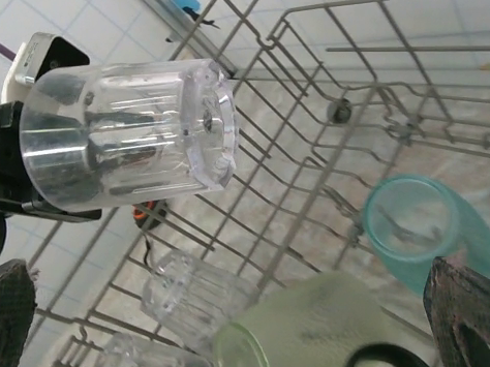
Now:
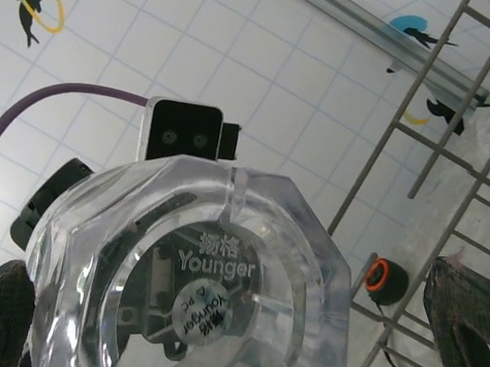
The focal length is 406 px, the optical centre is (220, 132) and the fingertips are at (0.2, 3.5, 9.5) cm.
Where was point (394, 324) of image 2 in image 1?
[163, 219]
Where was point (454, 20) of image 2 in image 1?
[212, 2]
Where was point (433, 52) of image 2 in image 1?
[196, 25]
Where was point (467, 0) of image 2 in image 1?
out of view
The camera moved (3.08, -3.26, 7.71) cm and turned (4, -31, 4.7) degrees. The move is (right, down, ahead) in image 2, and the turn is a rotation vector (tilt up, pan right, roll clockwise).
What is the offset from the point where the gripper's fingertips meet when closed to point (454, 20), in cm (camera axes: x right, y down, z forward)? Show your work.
Same point in image 1: (212, 2)
Lens distortion: small, but the parallax is too slight for a reliable depth
Estimated depth ≈ 26.5 cm
Right of the camera ≈ 15.5 cm
Down from the camera ≈ -7.5 cm
From the fingertips = (right, down, depth) - fingertips = (15.5, -7.5, 26.5) - (0.2, 3.5, 9.5) = (15.3, -11.0, 17.0) cm
Between the fingers? no
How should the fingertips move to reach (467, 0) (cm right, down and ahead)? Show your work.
Same point in image 1: out of view, so can't triangulate
Estimated depth ≈ 26.4 cm
Right of the camera ≈ 16.3 cm
Down from the camera ≈ -8.7 cm
From the fingertips = (right, down, depth) - fingertips = (16.3, -8.7, 26.4) - (0.2, 3.5, 9.5) = (16.1, -12.2, 16.9) cm
Between the fingers? no
